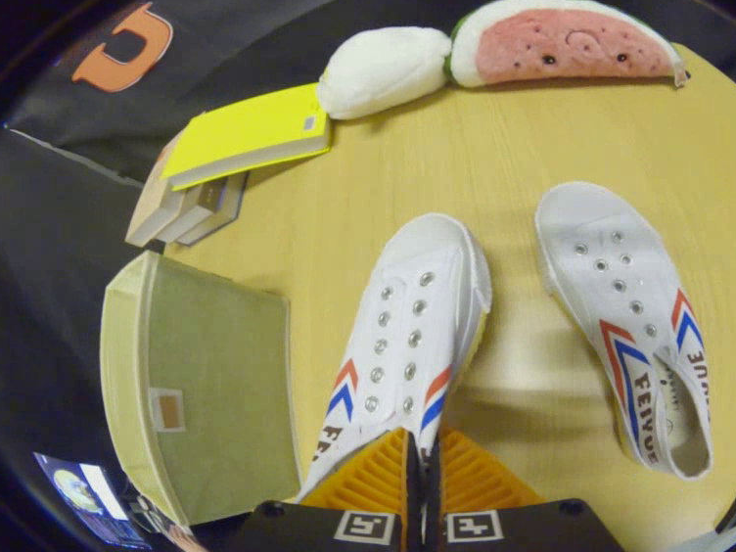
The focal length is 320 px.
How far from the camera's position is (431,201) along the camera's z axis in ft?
0.966

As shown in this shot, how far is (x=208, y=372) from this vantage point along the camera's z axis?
243 mm

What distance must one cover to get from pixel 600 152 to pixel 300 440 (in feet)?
1.516

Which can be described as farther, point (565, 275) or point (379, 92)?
point (379, 92)

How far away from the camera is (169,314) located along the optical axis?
222 mm

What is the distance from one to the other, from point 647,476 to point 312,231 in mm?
435

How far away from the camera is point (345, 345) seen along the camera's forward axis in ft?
0.970

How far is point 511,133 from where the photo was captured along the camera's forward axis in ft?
0.911

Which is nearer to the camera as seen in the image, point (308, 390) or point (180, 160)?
point (308, 390)

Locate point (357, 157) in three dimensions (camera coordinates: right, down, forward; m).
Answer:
(-0.019, -0.172, 0.373)

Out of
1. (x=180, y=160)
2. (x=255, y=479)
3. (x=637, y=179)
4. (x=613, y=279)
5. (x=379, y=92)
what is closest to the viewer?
(x=613, y=279)

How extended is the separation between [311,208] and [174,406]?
0.953 ft

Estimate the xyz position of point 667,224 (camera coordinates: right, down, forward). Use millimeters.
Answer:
(240, -58, 168)

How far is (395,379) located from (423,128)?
1.075 feet

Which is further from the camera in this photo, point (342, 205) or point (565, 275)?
point (342, 205)

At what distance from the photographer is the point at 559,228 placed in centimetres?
18.0

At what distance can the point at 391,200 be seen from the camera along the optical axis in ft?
1.047

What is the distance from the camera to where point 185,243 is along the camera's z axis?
19.98 inches

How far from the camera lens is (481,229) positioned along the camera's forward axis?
25.8 centimetres

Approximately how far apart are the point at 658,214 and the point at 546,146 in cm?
13.4

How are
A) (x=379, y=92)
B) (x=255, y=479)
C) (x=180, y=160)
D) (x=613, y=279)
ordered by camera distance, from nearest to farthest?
(x=613, y=279)
(x=255, y=479)
(x=379, y=92)
(x=180, y=160)

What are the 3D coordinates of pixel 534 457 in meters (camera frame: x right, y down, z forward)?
(0.119, 0.157, 0.174)

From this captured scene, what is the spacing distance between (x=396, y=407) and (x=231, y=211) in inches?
17.28
